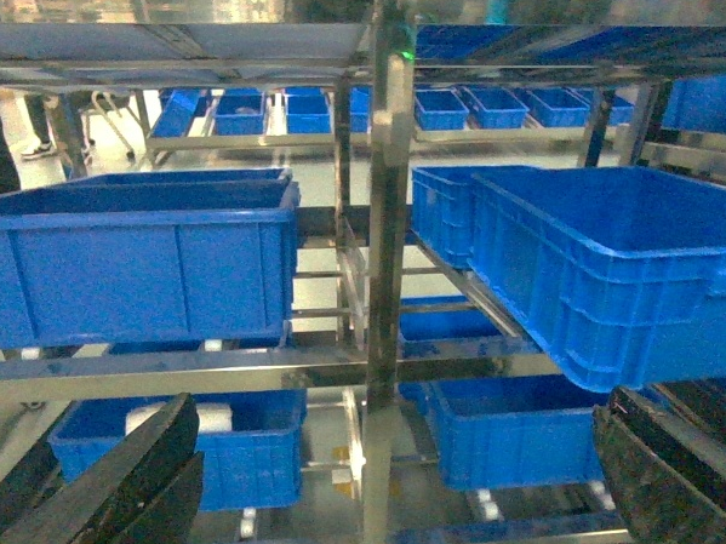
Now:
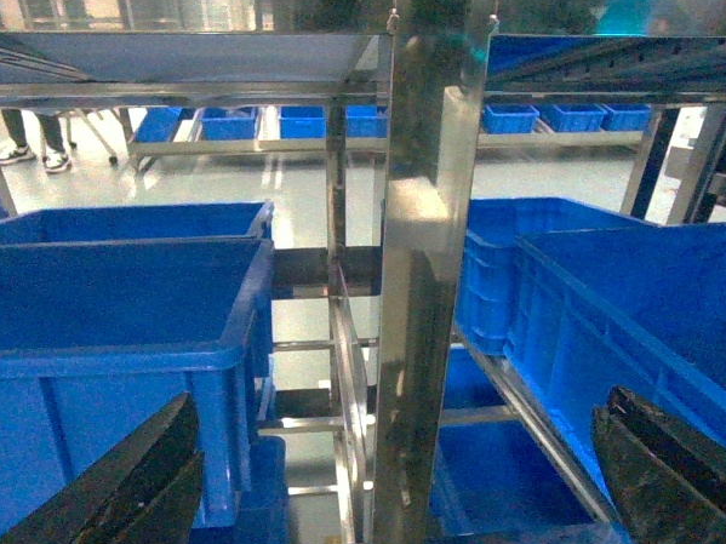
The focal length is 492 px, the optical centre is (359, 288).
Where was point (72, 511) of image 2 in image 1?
on the gripper
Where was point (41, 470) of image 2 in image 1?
[167, 293]
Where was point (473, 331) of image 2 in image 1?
[446, 251]
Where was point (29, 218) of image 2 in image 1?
[99, 179]
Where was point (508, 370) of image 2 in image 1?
[472, 277]
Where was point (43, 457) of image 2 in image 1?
[168, 283]
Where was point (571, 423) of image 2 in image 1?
[504, 290]
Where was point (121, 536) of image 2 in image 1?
on the gripper
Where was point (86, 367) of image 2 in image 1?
[202, 219]
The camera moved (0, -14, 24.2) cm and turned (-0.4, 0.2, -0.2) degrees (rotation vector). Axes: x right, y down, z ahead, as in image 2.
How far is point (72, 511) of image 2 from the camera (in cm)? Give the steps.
Match in image 1: it moves with the camera, so can't triangulate
Depth ≈ 6.7 cm
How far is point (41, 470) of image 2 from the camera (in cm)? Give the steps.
Match in image 1: (167, 293)
Lens distortion: small
Corrected for the turn = (167, 293) rotated by (0.4, -0.2, 0.2) degrees = (165, 289)
Parallax in y = 289 - 470 = -181 px
Pixels from centre = 289 - 288 = 1 px
Depth = (focal length * move down - pixels from centre * move ahead) / parallax = (492 * (-14) - 1 * 24.2) / (-181) = (-6888 - 24.2) / (-181) = -6912.2 / (-181) = 38.2 cm
